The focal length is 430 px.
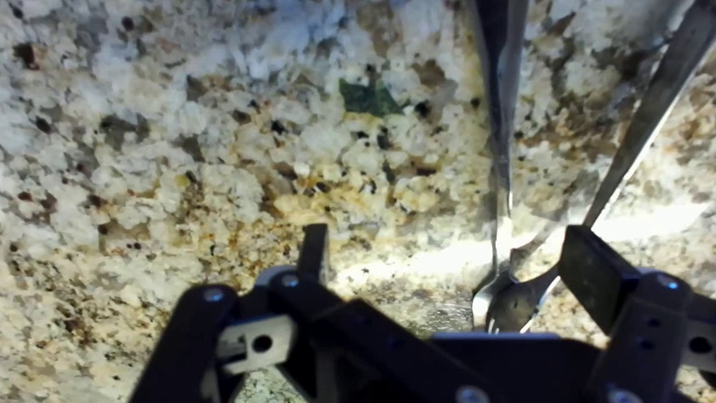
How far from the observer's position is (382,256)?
19.9 cm

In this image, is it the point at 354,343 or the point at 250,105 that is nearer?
the point at 354,343

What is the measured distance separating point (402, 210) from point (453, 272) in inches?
1.60

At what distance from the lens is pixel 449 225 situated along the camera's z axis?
0.19m

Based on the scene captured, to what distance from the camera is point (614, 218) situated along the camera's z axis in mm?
180

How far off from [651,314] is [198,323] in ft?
0.33

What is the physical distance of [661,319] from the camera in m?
0.09

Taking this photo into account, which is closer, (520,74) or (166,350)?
(166,350)

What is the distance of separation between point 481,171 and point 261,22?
10.3cm

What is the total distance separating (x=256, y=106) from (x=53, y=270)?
0.467 feet

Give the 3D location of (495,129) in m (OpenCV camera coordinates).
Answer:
(0.054, -0.028, 0.169)

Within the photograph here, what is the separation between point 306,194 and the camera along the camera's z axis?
7.43 inches

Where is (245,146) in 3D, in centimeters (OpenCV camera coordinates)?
(-4.7, -2.3, 18.1)

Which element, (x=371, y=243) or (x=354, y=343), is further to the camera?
(x=371, y=243)

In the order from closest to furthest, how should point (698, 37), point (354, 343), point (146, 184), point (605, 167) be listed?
point (354, 343) → point (698, 37) → point (605, 167) → point (146, 184)

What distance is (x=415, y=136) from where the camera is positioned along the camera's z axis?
0.17 metres

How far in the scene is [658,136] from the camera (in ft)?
0.54

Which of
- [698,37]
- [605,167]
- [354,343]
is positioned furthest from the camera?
[605,167]

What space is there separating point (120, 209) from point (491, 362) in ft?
0.59

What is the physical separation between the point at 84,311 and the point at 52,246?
0.134ft

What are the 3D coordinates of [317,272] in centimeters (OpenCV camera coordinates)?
(-1.2, 2.1, 12.5)

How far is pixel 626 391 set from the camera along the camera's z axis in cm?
6.8

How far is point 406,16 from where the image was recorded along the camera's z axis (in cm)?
15.4
